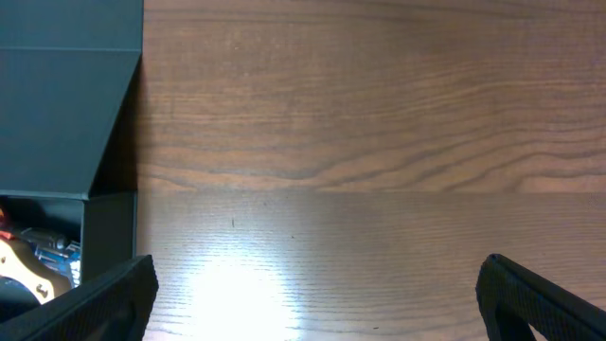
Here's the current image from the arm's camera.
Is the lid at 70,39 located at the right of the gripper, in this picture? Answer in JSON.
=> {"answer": false}
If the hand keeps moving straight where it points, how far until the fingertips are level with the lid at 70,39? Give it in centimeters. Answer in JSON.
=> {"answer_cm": 32.5}
